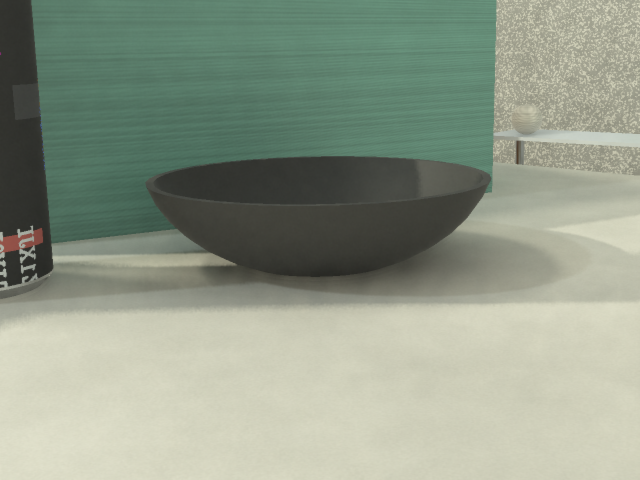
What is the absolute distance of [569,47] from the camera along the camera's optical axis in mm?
2764

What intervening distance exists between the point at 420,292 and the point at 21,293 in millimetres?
139

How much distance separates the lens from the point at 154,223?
0.41 meters

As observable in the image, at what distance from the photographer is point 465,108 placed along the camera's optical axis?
48.8 centimetres

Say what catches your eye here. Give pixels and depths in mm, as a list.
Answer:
- bowl (318, 226): 288 mm

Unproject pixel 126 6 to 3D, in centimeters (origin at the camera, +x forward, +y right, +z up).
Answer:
(38.9, -8.5, 10.2)

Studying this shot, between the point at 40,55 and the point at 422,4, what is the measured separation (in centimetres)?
19.8

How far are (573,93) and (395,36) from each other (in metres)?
2.47

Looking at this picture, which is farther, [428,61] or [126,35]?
[428,61]

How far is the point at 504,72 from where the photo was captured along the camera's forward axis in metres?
2.92

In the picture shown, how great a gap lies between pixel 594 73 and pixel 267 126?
249.7cm

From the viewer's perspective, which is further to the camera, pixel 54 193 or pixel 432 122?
pixel 432 122

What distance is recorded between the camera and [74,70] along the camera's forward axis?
0.38 meters

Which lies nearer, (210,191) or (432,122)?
(210,191)

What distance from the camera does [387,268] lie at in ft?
1.10

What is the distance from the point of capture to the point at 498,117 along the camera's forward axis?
296.3cm

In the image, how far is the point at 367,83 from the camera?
455mm

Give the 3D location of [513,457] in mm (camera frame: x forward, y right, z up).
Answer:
(180, 39, -44)
